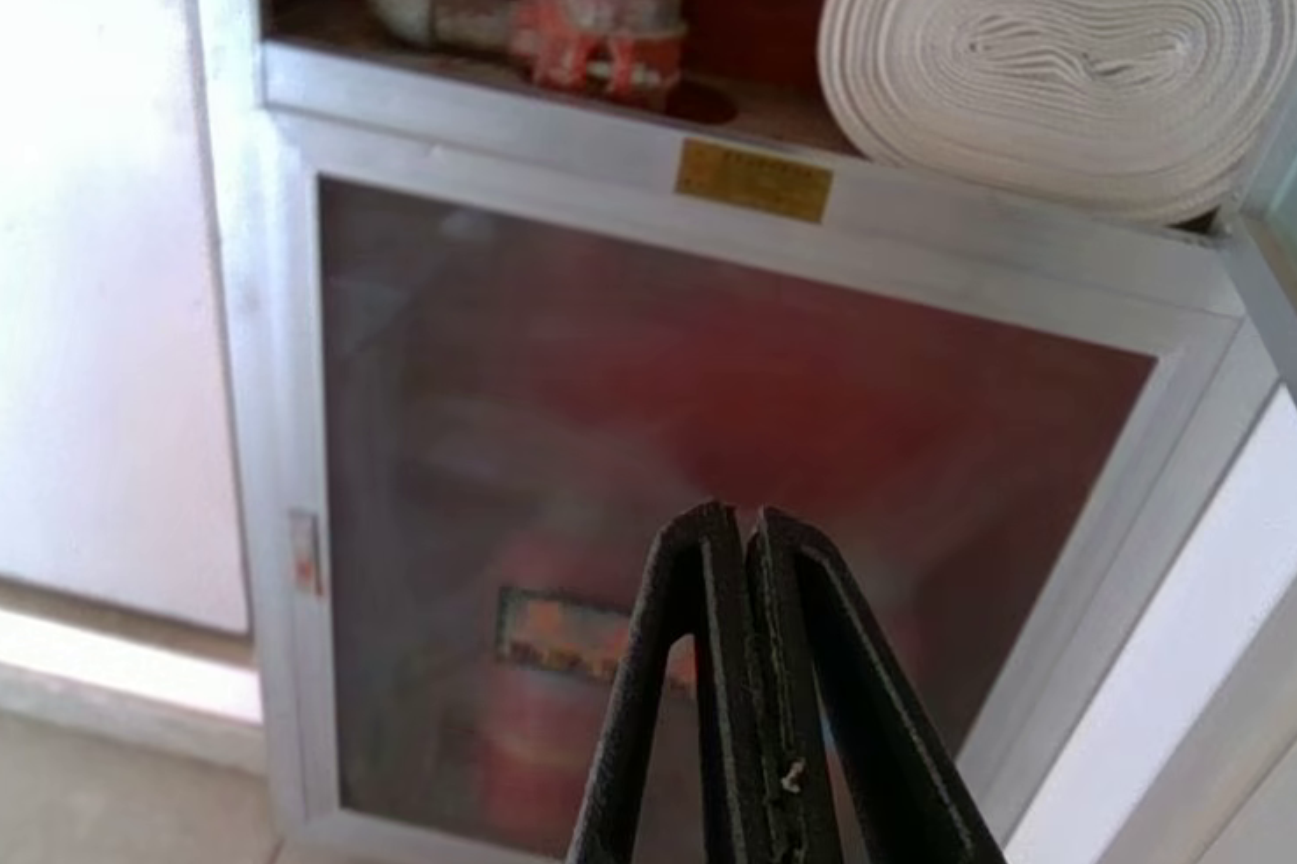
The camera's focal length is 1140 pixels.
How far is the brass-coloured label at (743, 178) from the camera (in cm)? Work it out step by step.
Actual size: about 9.2 cm
Opposite edges: (679, 164), (826, 196)
Size in the image = sqrt((826 - 679)^2 + (196 - 164)^2) = 150 px
Distance from the camera = focal length * actual size / size in the image = 1140 * 9.2 / 150 = 69.9 cm
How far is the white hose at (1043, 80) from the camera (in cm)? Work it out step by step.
Actual size: about 25.8 cm
Opposite edges: (824, 80), (1283, 80)
Size in the image = 1283 - 824 = 459 px
Distance from the camera = focal length * actual size / size in the image = 1140 * 25.8 / 459 = 64.1 cm
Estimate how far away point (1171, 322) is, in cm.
69.9
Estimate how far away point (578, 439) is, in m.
0.837
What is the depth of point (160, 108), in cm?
96.3
